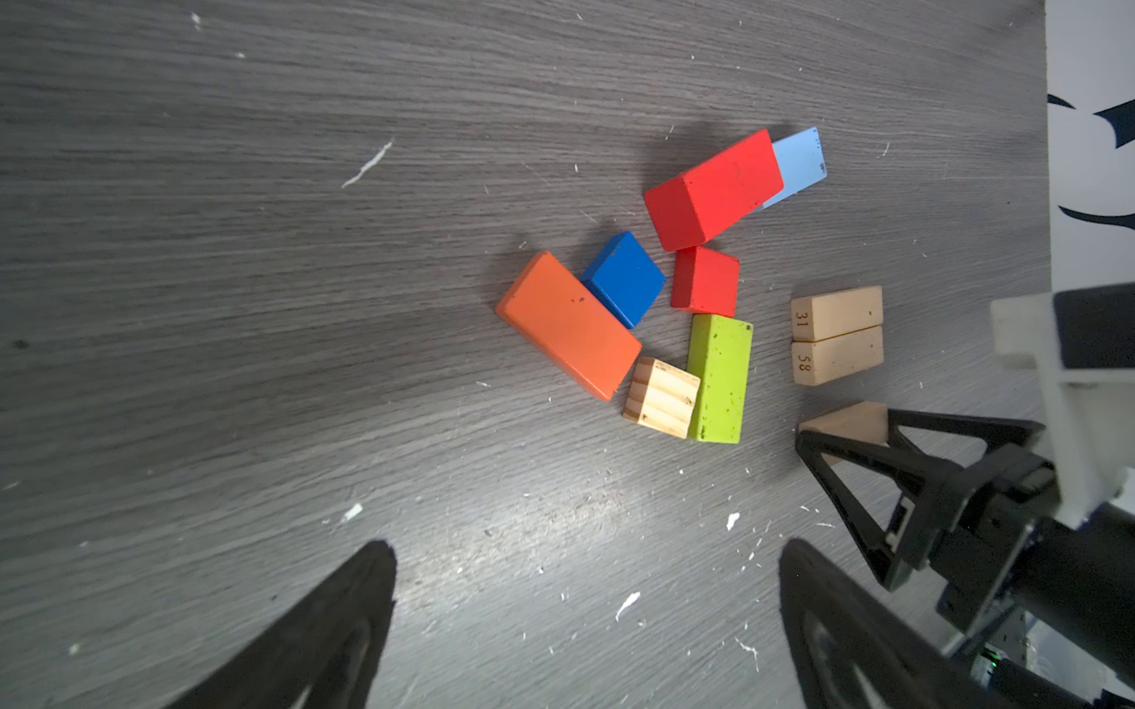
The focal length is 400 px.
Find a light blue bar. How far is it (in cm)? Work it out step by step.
Position in the image: (801, 162)
Opposite edges: (778, 140), (797, 192)
Span in pixels = √((797 − 778)² + (192 − 140)²) = 55 px
Real span ≈ 2.9 cm
Depth = focal length × real span ÷ span in pixels = 400 × 2.9 ÷ 55 = 21.1 cm
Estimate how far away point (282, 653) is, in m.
0.062
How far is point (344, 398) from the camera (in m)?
0.140
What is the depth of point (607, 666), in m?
0.191
